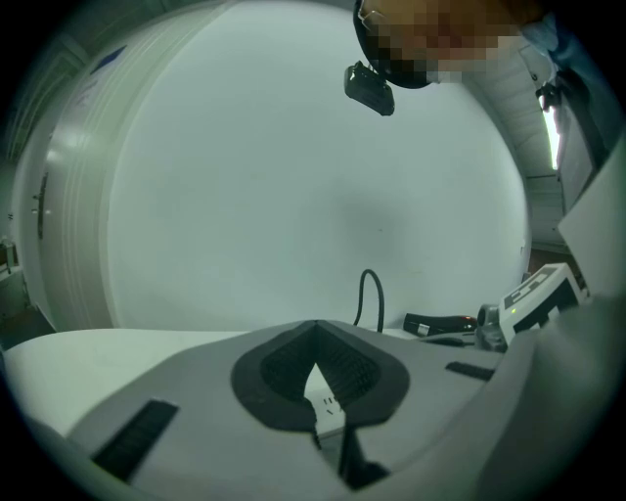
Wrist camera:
how far apart the spot at pixel (x=335, y=276) and the spot at pixel (x=215, y=296)
Options: 129 millimetres | 240 millimetres | 448 millimetres
Answer: 240 millimetres
distance from camera to the spot at pixel (x=252, y=321)?
Options: 136 millimetres | 68 millimetres | 274 millimetres
Answer: 274 millimetres
Which sits closer to the camera, the spot at pixel (x=335, y=276) or the spot at pixel (x=219, y=201), in this frame?
Options: the spot at pixel (x=219, y=201) | the spot at pixel (x=335, y=276)
Answer: the spot at pixel (x=219, y=201)
distance camera the spot at pixel (x=399, y=258)
Options: 609 millimetres | 167 millimetres | 319 millimetres
Answer: 319 millimetres
How far from the spot at pixel (x=252, y=321) is the spot at pixel (x=219, y=201)?
Options: 241 millimetres | 118 millimetres | 58 millimetres
Answer: 241 millimetres
